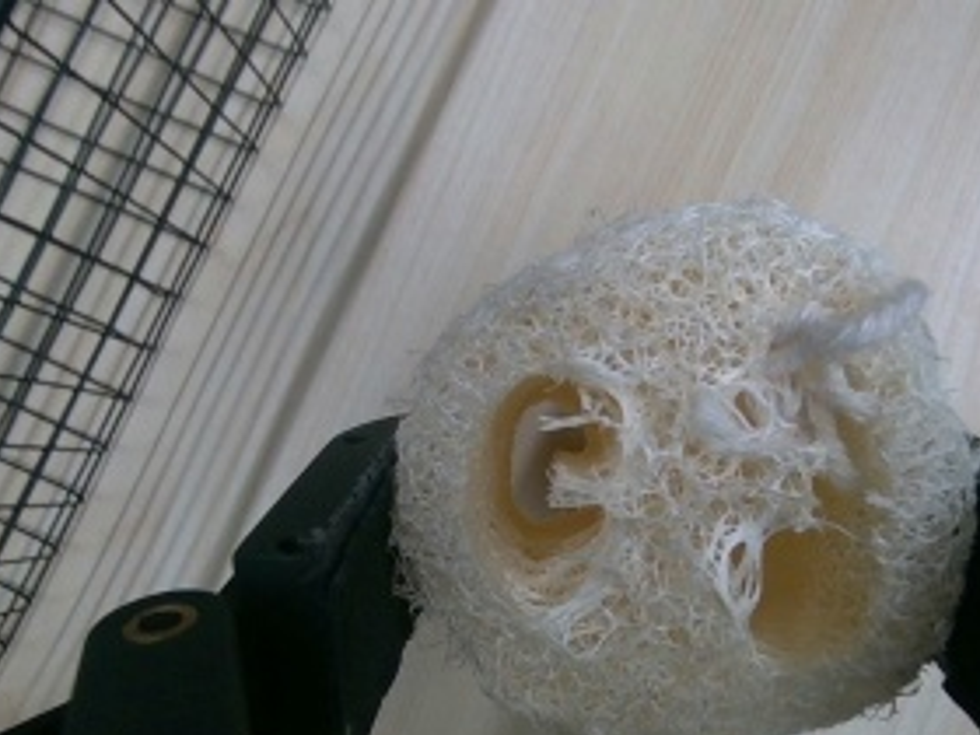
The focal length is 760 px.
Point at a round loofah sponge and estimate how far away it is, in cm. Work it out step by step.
Position in the image: (684, 519)
Edges: (408, 574), (946, 406)
Size in the image = sqrt((946 - 408)**2 + (574 - 406)**2) = 564 px
Physical size ~ 5.0 cm
Distance = focal length * physical size / size in the image = 760 * 5.0 / 564 = 6.7 cm
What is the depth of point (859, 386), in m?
0.062
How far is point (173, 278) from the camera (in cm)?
18.2
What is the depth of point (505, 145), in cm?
18.4
